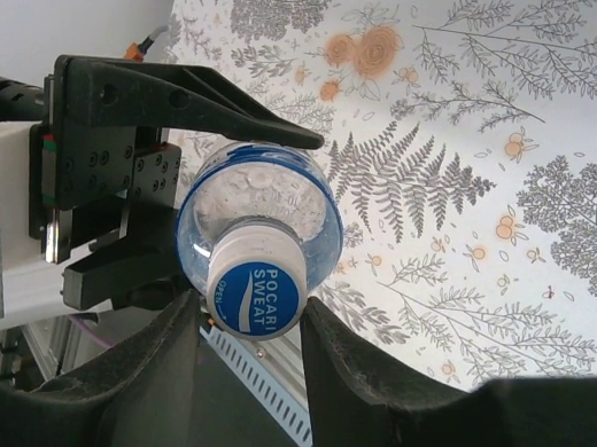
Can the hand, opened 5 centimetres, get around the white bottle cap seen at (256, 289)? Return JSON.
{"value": true}
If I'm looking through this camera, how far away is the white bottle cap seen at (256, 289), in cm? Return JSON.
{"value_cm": 13.0}
